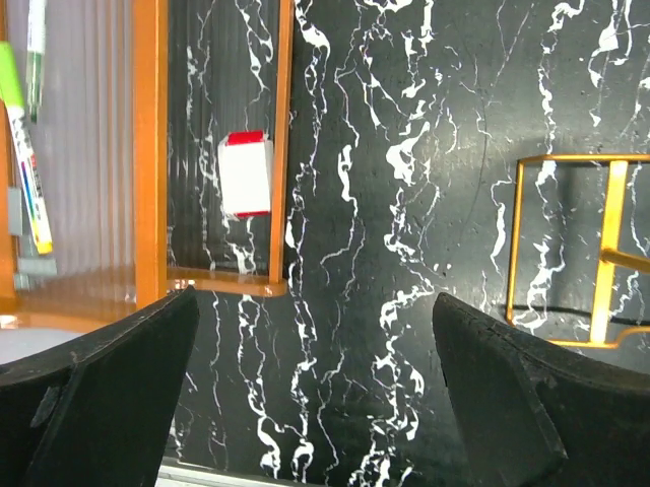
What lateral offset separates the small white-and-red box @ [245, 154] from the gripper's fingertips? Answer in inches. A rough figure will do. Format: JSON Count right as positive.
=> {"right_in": -3}
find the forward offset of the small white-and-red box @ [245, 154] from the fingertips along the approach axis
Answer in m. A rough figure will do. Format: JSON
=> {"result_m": 0.23}
